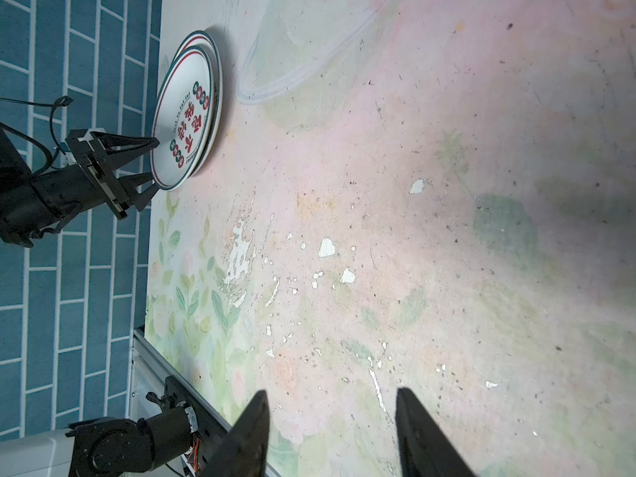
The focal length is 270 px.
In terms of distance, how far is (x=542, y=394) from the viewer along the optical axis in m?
0.152

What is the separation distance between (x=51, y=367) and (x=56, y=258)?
0.198 meters

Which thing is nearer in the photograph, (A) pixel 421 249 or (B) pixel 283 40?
(A) pixel 421 249

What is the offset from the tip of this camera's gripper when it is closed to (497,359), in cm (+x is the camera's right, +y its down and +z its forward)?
(11.3, 2.0, 7.4)

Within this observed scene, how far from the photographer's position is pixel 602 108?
143mm

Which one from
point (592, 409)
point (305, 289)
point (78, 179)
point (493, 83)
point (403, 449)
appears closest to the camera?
point (403, 449)

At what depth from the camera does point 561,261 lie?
15.0 cm

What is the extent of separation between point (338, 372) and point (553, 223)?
0.198m

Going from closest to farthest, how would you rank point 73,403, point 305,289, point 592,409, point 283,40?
point 592,409, point 305,289, point 283,40, point 73,403

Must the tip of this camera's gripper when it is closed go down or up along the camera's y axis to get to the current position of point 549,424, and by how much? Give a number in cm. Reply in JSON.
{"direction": "down", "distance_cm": 4.8}

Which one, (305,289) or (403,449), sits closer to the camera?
(403,449)

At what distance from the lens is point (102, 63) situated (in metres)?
0.533

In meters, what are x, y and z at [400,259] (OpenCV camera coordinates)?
(0.067, 0.017, 0.213)

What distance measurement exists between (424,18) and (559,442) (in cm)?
28.1

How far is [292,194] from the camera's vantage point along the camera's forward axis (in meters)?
0.299

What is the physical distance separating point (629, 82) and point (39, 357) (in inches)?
32.60

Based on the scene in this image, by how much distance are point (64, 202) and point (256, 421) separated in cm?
43.3

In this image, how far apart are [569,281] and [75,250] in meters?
0.723

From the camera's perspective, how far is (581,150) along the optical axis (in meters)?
0.147

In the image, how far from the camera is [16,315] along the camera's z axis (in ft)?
1.585

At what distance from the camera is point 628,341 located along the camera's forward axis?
0.131 meters

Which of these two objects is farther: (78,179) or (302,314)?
(78,179)

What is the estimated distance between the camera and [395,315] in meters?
0.214

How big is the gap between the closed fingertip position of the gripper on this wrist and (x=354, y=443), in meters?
0.185

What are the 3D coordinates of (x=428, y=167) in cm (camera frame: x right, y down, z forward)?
(8.4, -4.9, 20.2)

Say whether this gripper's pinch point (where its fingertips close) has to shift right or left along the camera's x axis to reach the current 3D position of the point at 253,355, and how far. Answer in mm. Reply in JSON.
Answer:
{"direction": "left", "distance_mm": 83}

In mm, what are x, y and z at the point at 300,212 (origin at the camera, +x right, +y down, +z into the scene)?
(-18, -25, 290)
